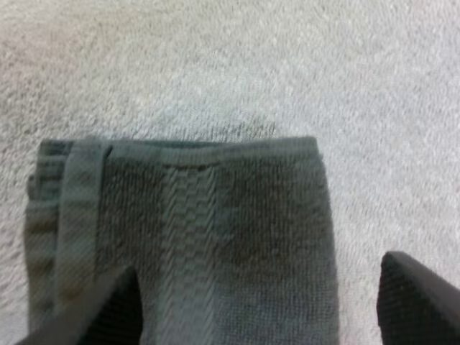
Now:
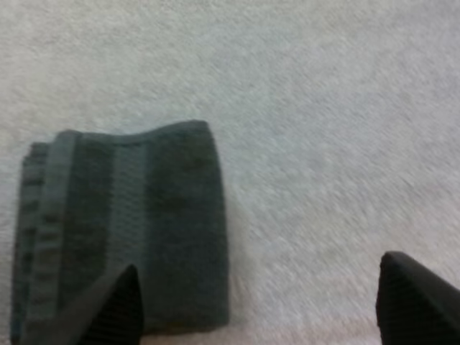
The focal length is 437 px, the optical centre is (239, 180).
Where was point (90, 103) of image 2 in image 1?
[123, 70]
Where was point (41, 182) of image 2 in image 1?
[55, 227]
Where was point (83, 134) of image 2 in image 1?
[116, 148]
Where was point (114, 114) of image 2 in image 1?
[161, 91]
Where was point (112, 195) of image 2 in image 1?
[163, 249]
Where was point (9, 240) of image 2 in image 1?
[21, 279]
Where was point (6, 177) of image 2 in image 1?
[8, 187]
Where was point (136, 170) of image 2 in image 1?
[200, 213]
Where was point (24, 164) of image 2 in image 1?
[28, 191]
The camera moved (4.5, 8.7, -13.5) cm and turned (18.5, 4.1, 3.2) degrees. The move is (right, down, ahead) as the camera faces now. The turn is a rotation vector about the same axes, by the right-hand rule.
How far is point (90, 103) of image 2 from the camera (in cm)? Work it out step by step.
Same point in image 1: (123, 70)
Lens distortion: small
Corrected for the turn = (123, 70) rotated by (-18.5, -4.1, -3.2) degrees = (90, 220)
Disparity in y = 220 - 103 = 117 px
Pixels from centre = 220 - 180 = 40 px
Depth = (focal length * move down - pixels from centre * move ahead) / disparity = (437 * 8.7 - 40 * (-13.5)) / 117 = (3801.9 - (-540)) / 117 = 4341.9 / 117 = 37.1 cm
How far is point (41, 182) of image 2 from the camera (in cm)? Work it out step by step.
Same point in image 1: (55, 227)
Lens distortion: small
Corrected for the turn = (55, 227) rotated by (-18.5, -4.1, -3.2) degrees = (3, 398)
Disparity in y = 398 - 182 = 216 px
Pixels from centre = 398 - 180 = 218 px
Depth = (focal length * move down - pixels from centre * move ahead) / disparity = (437 * 8.7 - 218 * (-13.5)) / 216 = (3801.9 - (-2943)) / 216 = 6744.9 / 216 = 31.2 cm
